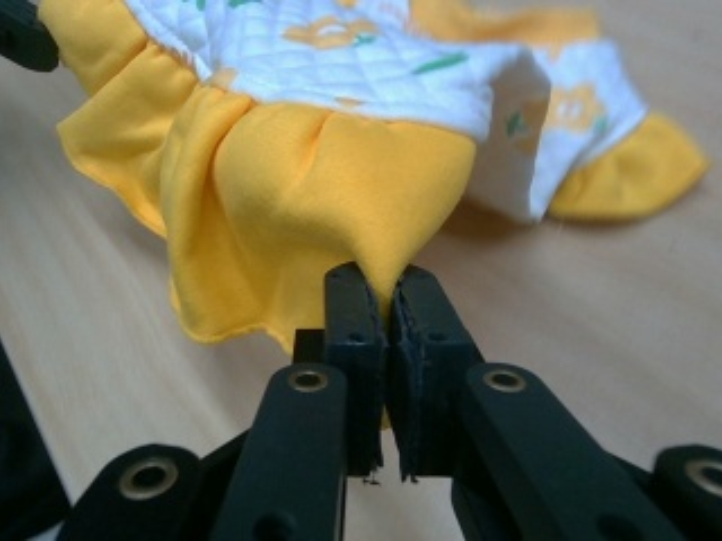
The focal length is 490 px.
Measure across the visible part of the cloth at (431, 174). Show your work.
Real span ≈ 25.0 cm
Edges: (86, 174), (698, 174)
Span in the image = 698 - 86 = 612 px
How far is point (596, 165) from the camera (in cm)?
19.7
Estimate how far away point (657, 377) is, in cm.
15.8
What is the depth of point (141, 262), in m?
0.237
